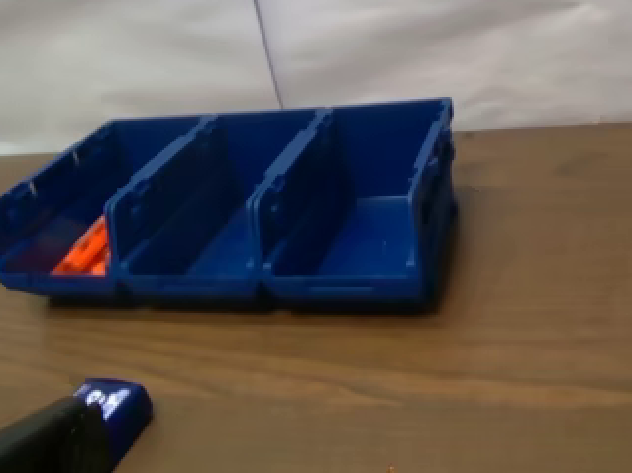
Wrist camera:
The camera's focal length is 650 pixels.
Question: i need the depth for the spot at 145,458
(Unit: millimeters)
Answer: Approximately 353 millimeters.

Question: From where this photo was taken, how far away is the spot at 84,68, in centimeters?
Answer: Maybe 71.0 centimeters.

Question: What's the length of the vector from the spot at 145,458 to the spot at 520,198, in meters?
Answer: ~0.309 meters

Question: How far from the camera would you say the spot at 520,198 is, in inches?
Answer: Roughly 19.0 inches from the viewpoint.

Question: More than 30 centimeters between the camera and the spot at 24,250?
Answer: Yes.

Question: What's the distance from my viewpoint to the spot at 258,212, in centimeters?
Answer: It's about 39.8 centimeters away.

